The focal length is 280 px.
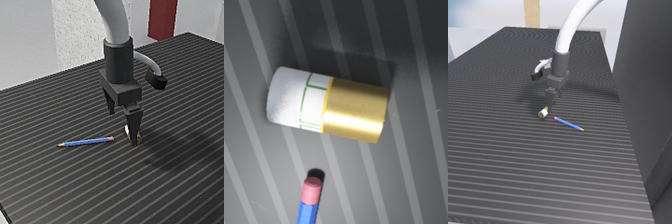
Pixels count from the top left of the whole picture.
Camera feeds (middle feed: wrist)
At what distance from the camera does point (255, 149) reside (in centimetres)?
15.5

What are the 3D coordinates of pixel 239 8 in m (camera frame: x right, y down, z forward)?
(-0.046, -0.049, 0.136)

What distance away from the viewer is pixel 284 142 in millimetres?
152

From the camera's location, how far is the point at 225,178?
161mm

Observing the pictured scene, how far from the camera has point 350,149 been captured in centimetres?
14.9

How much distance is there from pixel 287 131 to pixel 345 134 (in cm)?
4.0

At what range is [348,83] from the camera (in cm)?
12.3

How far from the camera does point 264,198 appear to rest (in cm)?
16.2

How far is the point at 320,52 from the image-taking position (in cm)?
13.7

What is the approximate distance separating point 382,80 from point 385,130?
26 mm

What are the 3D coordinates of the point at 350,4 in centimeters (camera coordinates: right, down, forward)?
(0.7, -5.0, 13.0)

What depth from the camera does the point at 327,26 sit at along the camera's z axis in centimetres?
13.4

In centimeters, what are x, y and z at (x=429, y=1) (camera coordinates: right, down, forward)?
(4.3, -5.0, 12.6)

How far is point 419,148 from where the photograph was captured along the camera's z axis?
14.5 cm
